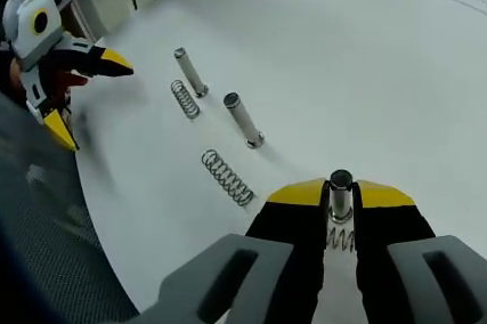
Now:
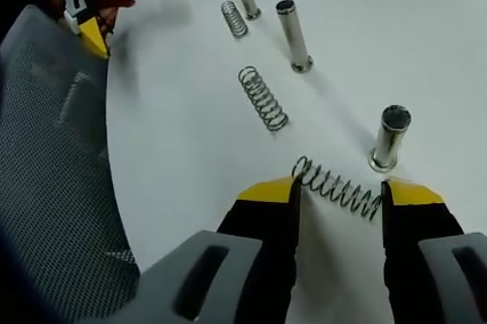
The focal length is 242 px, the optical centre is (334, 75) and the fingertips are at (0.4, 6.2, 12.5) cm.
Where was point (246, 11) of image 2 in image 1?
[195, 90]
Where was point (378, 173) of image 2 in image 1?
[338, 224]
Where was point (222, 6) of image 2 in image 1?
[172, 85]
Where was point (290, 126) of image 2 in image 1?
[256, 199]
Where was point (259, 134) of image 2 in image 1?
[230, 208]
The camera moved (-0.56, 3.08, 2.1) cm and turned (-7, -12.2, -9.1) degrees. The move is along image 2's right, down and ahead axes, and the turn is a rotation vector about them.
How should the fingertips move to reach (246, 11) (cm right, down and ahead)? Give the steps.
In image 1: (195, 90)
Lens distortion: too large to triangulate
Depth by eye ≈ 22.2 cm
Right of the camera ≈ -8.7 cm
Down from the camera ≈ -6.3 cm
Offset = (right, down, depth) - fingertips = (-8.7, -6.3, 22.2) - (0.4, 6.2, 12.5) = (-9.1, -12.5, 9.7) cm
Between the fingers? no
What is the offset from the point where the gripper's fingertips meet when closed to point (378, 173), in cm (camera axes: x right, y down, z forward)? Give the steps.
In image 1: (338, 224)
Lens distortion: too large to triangulate
Depth by eye ≈ 13.1 cm
Right of the camera ≈ 2.5 cm
Down from the camera ≈ 5.7 cm
Offset = (right, down, depth) - fingertips = (2.5, 5.7, 13.1) - (0.4, 6.2, 12.5) = (2.1, -0.5, 0.6) cm
Between the fingers? maybe
